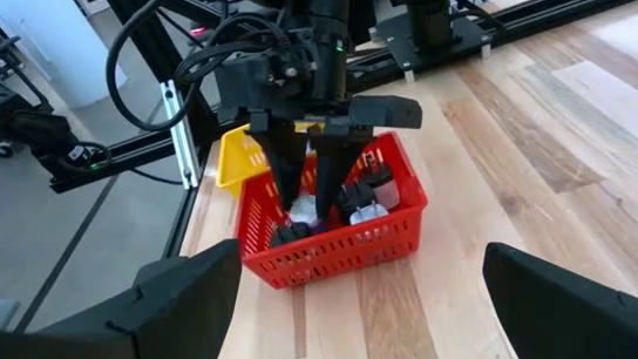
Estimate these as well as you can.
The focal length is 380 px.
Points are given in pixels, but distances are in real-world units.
(1) what is distance between point (438, 245) and point (154, 139)
Tell me briefly.
Solution: Best guess: 0.504 m.
(2) what is distance between point (305, 14) and point (82, 235)
Tell me briefly.
Solution: Best guess: 2.396 m.
(3) what is distance between point (117, 187) and point (143, 212)
Tell me briefly.
Solution: Best guess: 0.507 m.
(4) Tell me which of point (82, 235) and point (305, 14) is more distant from the lens. Answer in a sentence.
Solution: Point (82, 235) sits farther back.
(5) So is point (154, 139) further from the camera than 0.4 m, would you say? Reply YES or NO.
Solution: YES.
(6) From where this photo was taken, how far away is point (189, 298)? Tell me briefly.
Solution: 0.076 m or so.
